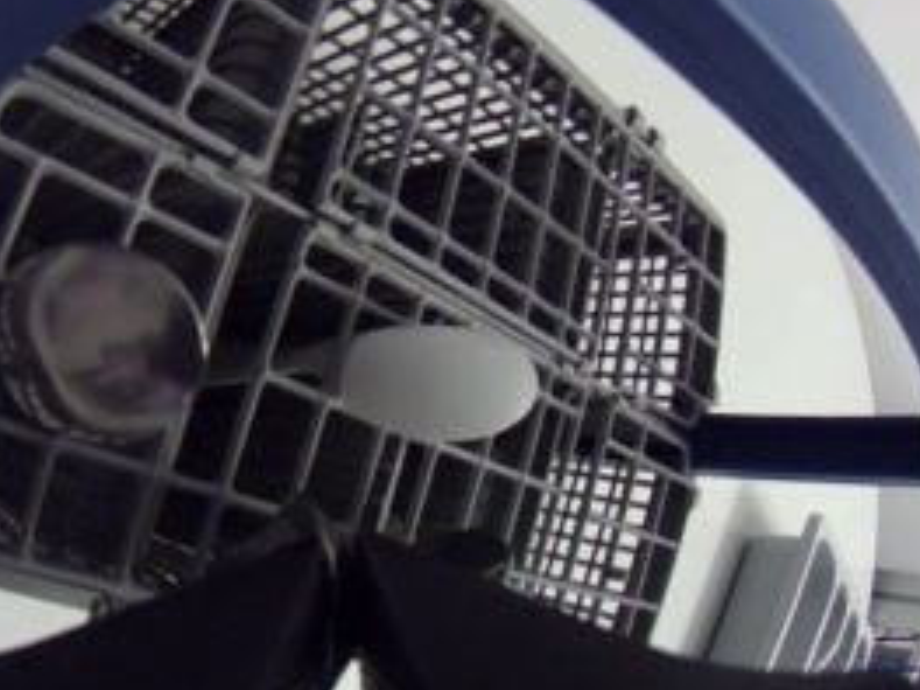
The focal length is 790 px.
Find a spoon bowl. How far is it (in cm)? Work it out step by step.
Location: (432, 380)
Endpoints: (337, 387), (540, 387)
Span in the image = 540 − 337 = 203 px
Actual span ≈ 3.5 cm
Distance from the camera = focal length × actual span ÷ span in the image = 790 × 3.5 ÷ 203 = 13.6 cm
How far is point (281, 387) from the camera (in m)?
0.136
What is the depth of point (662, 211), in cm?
21.7
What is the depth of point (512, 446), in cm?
17.4
